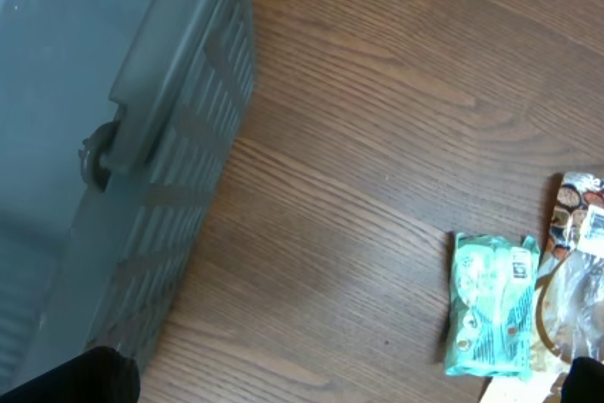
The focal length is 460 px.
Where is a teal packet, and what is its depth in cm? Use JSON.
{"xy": [495, 263], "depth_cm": 38.9}
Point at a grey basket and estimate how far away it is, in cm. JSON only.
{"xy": [51, 46], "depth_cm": 38.1}
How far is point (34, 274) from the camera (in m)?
0.372
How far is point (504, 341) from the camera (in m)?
0.384
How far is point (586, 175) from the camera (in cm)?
39.8
